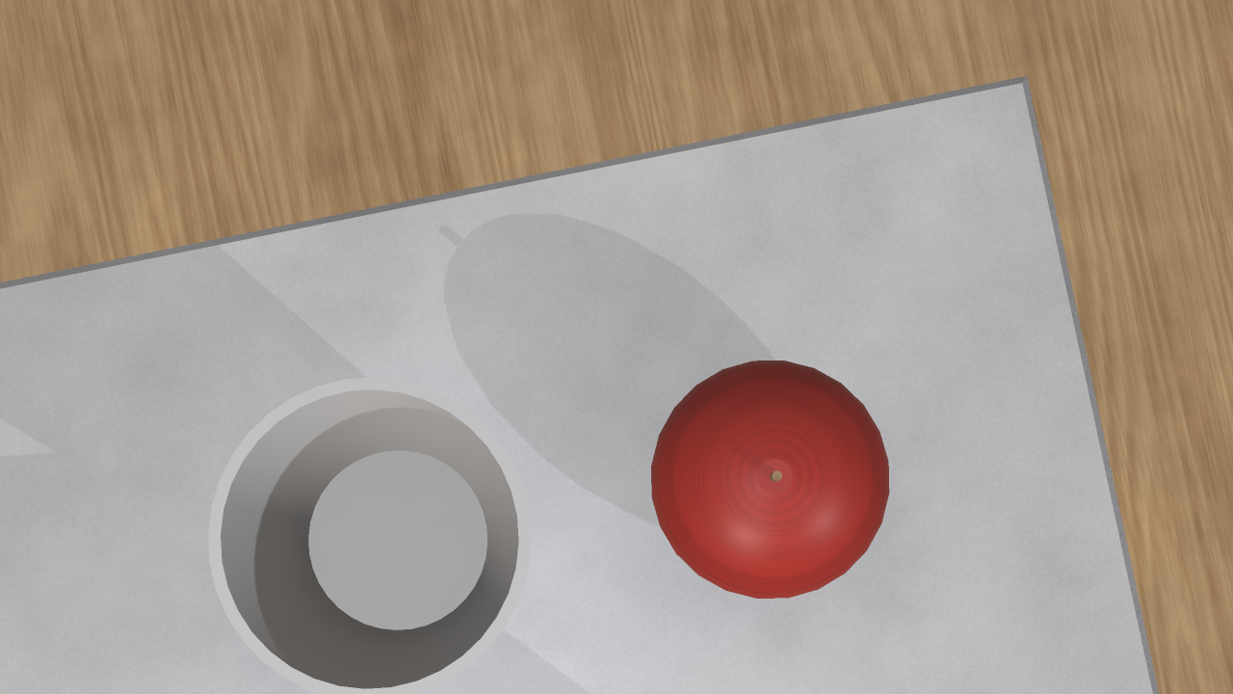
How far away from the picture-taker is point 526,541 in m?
0.70

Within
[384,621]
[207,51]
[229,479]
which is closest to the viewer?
[229,479]

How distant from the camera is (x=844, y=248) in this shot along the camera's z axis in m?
0.80

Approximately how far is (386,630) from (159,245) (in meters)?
0.88

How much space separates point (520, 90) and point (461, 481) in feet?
2.83

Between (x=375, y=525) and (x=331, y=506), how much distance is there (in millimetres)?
13

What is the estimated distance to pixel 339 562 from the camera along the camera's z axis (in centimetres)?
79.1

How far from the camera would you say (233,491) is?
0.71 metres

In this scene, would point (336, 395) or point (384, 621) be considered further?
point (384, 621)

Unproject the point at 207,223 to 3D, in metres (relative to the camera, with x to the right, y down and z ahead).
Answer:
(-0.228, -0.069, 1.632)

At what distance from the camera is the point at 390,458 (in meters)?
0.79

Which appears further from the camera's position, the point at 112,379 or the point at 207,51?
the point at 207,51

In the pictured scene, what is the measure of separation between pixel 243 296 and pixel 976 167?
0.20 m

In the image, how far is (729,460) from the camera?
741 millimetres

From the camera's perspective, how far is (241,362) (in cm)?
79.9

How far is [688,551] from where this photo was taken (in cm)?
75.4

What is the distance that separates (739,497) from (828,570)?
0.03 metres

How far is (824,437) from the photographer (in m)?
0.74

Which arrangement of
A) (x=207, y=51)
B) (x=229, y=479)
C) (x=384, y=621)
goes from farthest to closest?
(x=207, y=51) → (x=384, y=621) → (x=229, y=479)

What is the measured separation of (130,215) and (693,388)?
919 millimetres

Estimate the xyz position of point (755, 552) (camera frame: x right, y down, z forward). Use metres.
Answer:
(0.035, 0.052, 0.743)

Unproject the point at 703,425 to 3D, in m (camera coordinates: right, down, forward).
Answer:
(0.022, 0.020, 0.747)
